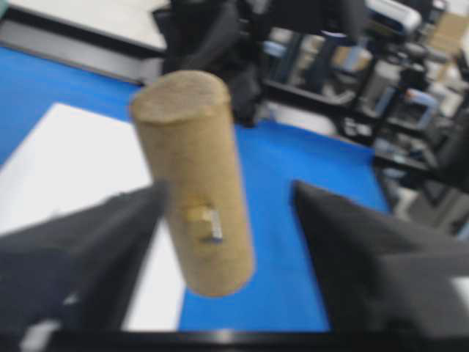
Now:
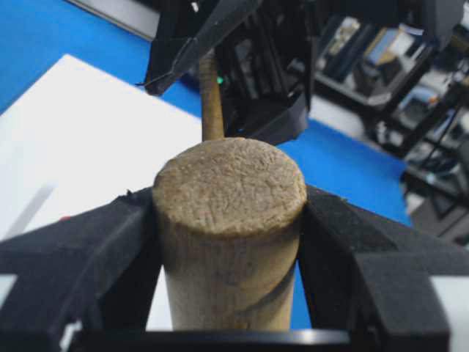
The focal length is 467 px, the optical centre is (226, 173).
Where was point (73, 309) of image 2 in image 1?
on the gripper
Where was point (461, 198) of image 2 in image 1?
[430, 171]
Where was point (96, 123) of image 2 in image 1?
[92, 155]
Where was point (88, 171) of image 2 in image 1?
[91, 194]
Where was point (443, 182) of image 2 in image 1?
[414, 162]
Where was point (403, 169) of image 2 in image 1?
[371, 154]
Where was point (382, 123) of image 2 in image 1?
[349, 118]
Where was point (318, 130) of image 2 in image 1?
[290, 133]
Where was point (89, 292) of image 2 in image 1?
on the gripper
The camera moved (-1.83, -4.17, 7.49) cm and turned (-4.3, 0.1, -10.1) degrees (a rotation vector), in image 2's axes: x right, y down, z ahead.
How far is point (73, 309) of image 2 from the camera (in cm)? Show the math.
Match in image 1: it moves with the camera, so can't triangulate
Estimated depth ≈ 8.9 cm
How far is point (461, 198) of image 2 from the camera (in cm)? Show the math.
Match in image 1: (430, 171)
Lens distortion: small
Without the rotation = (430, 171) rotated by (4.3, -0.1, 10.1) degrees = (429, 172)
Disparity in x = 429 − 461 = -32 px
Pixels from centre = 429 − 226 = 203 px
Depth = (focal length × move right − pixels from centre × move ahead) ÷ disparity = (467 × (-1.83) − 203 × 7.49) ÷ (-32) = (-854.61 − 1520.47) ÷ (-32) = -2375.08 ÷ (-32) = 74.2 cm
